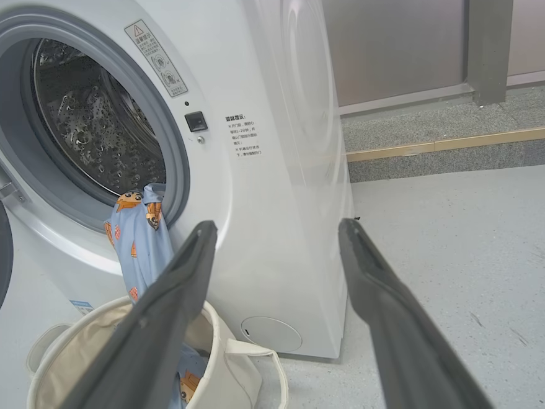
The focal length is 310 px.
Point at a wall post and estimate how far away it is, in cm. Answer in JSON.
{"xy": [487, 24], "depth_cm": 91.7}
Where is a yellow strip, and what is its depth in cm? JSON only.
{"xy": [503, 136], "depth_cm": 87.4}
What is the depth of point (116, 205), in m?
0.51
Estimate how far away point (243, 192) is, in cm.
37.8
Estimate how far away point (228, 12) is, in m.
0.27
